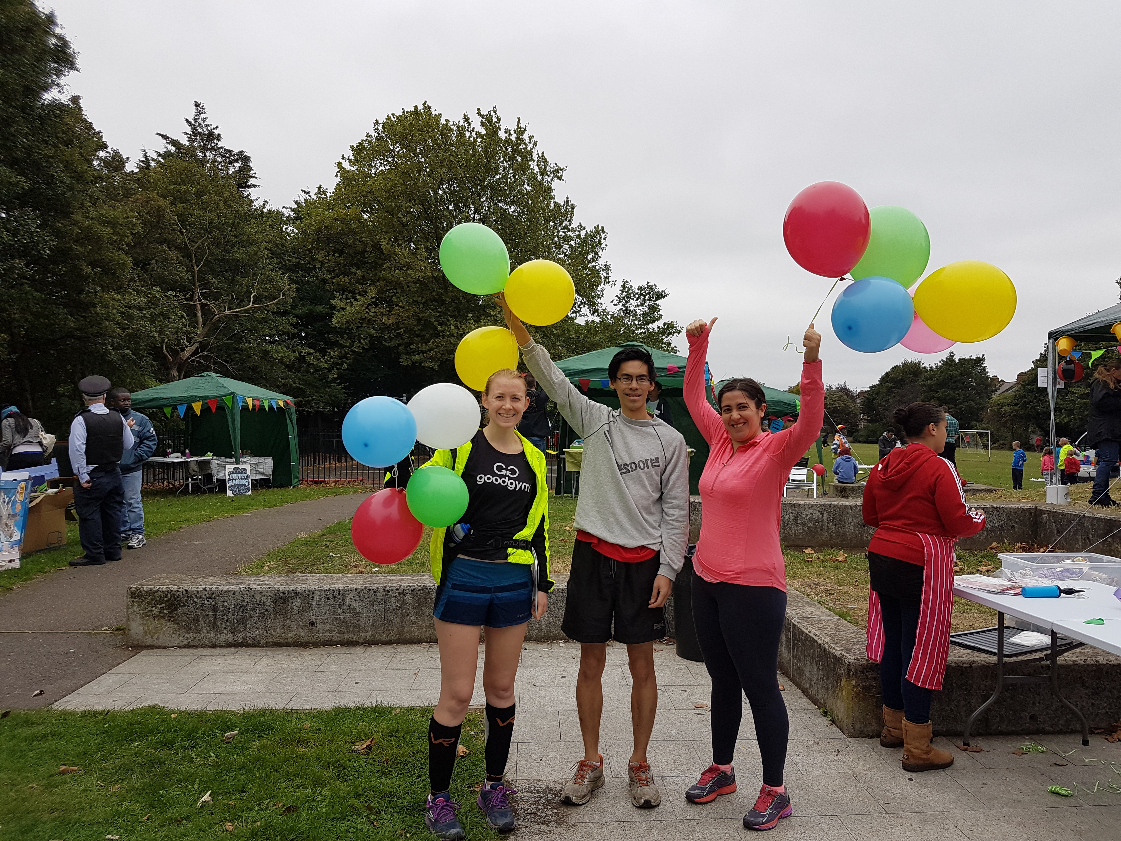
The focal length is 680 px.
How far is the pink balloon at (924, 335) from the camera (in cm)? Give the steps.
Endpoints: (914, 314), (953, 345)
Real span: about 22.6 cm
Apparent span = sqrt((953 - 914)^2 + (345 - 314)^2) = 50 px
Distance from the camera = focal length * real span / apparent span = 680 * 22.6 / 50 = 307.4 cm
